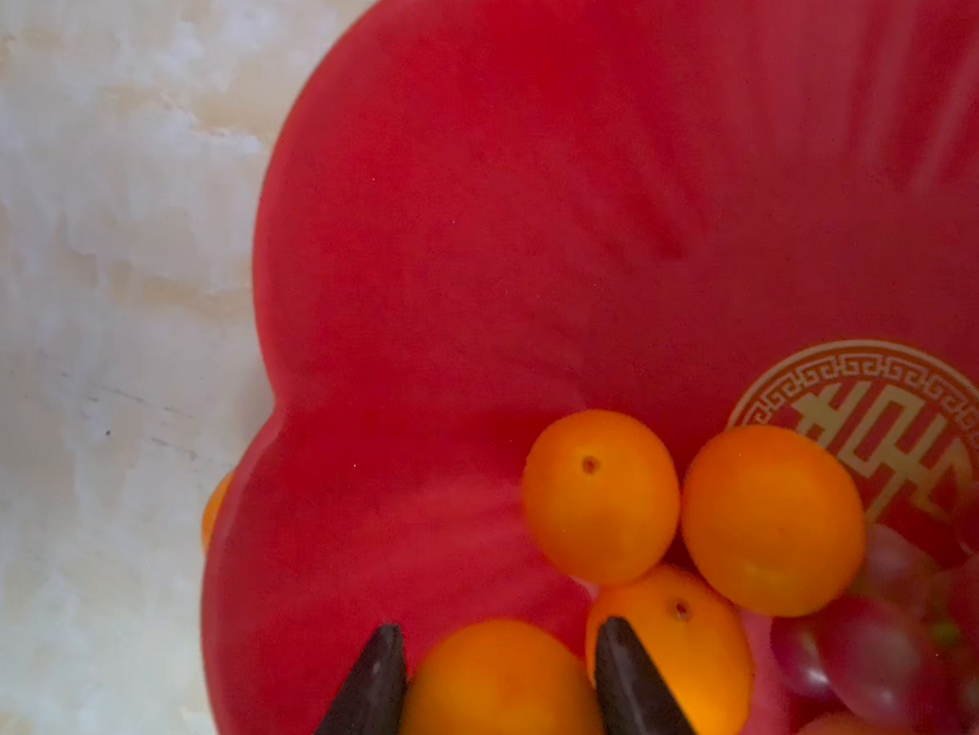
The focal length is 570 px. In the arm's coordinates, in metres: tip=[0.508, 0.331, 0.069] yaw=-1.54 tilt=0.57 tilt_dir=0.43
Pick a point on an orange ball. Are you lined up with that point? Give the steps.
Orange ball: at (601, 471)
Spot straight below the gripper: (497, 651)
Offset right in the image ≈ 0.016 m
Offset up in the image ≈ 0.025 m
Image right, in the arm's axes = (cos(yaw), sin(yaw)) = (cos(-1.54), sin(-1.54)) = (0.031, -1.000)
Image up, in the arm's axes = (-sin(yaw), cos(yaw)) = (1.000, 0.031)
Move = offset right × image right + offset up × image up = 0.016 × (0.031, -1.000) + 0.025 × (1.000, 0.031) = (0.025, -0.015) m
Goal = tip + move = (0.508, 0.331) + (0.025, -0.015) = (0.533, 0.316) m
Distance to move = √(0.025² + (-0.015)²) = 0.029 m
Lined up (within 0.02 m)? 0.029 ≥ 0.02, so no
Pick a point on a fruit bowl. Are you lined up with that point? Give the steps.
Fruit bowl: at (861, 145)
Spot straight below the gripper: (497, 651)
Offset right in the image ≈ 0.069 m
Offset up in the image ≈ 0.086 m
Image right, in the arm's axes = (cos(yaw), sin(yaw)) = (cos(-1.54), sin(-1.54)) = (0.031, -1.000)
Image up, in the arm's axes = (-sin(yaw), cos(yaw)) = (1.000, 0.031)
Move = offset right × image right + offset up × image up = 0.069 × (0.031, -1.000) + 0.086 × (1.000, 0.031) = (0.088, -0.066) m
Goal = tip + move = (0.508, 0.331) + (0.088, -0.066) = (0.596, 0.265) m
Distance to move = √(0.088² + (-0.066)²) = 0.110 m
Lined up (within 0.02 m)? 0.110 ≥ 0.02, so no
